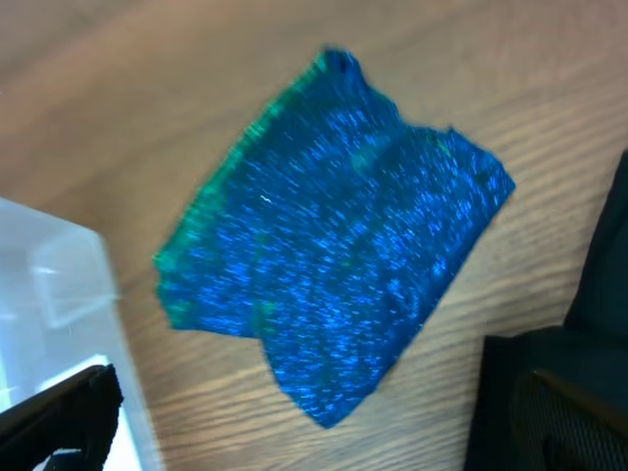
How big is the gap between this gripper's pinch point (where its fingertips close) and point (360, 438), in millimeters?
242

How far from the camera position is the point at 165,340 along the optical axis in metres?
0.356

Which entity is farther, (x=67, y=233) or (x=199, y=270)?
(x=67, y=233)

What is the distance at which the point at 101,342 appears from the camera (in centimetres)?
36.8

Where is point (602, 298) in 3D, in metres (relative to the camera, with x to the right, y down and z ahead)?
(0.189, 0.041, 0.274)

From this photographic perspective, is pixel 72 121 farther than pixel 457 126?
Yes

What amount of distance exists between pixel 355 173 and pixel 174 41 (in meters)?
0.227

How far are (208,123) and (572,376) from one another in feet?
1.110

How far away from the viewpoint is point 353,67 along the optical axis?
1.132 feet

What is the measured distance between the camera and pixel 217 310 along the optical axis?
1.099 feet

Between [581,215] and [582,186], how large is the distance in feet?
0.067

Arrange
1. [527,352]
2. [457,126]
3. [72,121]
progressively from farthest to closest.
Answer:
1. [72,121]
2. [457,126]
3. [527,352]

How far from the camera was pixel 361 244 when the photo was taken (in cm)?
30.8

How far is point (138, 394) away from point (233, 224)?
0.544ft

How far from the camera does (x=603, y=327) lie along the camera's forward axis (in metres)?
0.272

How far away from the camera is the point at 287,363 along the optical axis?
317mm

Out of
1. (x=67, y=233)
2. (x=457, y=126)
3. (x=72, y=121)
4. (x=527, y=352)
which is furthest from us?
(x=72, y=121)

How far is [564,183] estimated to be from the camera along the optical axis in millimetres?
296

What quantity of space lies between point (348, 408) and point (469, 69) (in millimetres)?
271

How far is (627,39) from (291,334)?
0.323 m

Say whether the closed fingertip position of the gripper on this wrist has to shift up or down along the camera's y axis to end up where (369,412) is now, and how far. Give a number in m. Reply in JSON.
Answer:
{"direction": "down", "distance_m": 0.094}

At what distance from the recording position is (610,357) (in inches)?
10.60

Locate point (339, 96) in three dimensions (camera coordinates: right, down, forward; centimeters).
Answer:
(2.0, -11.0, 33.4)

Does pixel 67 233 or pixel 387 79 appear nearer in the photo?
pixel 387 79

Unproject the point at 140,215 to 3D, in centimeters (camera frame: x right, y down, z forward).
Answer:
(-15.5, -1.8, 38.0)

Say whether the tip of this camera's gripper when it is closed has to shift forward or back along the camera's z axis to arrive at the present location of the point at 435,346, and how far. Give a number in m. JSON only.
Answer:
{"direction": "forward", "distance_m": 0.208}

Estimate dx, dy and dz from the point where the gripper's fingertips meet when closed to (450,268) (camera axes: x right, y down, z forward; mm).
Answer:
(97, -11, 207)
